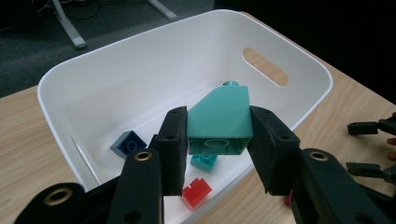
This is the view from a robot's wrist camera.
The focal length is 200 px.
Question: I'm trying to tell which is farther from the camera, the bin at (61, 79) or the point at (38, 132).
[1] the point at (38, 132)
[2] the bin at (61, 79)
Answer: [1] the point at (38, 132)

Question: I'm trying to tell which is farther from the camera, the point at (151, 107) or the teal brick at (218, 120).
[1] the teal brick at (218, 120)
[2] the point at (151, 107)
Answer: [2] the point at (151, 107)

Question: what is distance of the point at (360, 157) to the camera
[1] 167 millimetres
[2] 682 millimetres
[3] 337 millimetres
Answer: [3] 337 millimetres

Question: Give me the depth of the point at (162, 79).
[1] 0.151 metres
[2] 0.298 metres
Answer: [2] 0.298 metres

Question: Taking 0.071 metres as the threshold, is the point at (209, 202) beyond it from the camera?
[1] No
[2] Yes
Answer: [2] Yes

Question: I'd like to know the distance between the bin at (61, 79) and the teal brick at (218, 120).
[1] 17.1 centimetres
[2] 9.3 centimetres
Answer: [1] 17.1 centimetres

